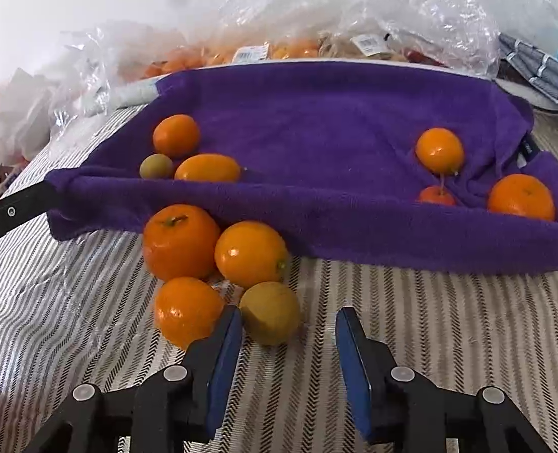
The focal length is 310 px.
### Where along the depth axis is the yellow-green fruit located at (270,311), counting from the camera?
Around 12.2 centimetres.

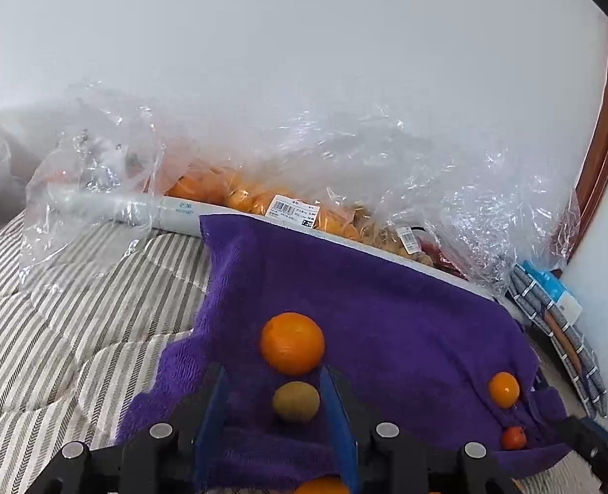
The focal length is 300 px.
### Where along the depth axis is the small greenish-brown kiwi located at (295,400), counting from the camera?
Around 14.4 centimetres.

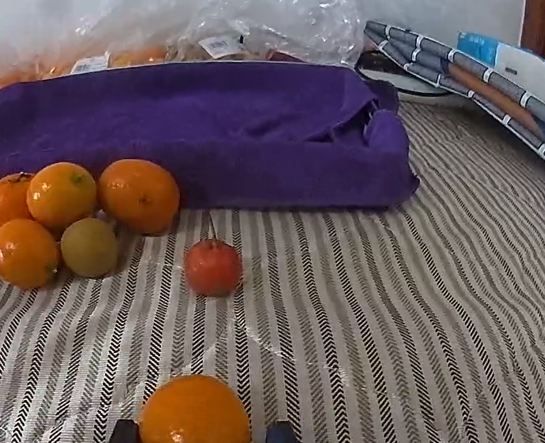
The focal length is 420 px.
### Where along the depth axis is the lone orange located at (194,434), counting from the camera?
Around 9.7 centimetres.

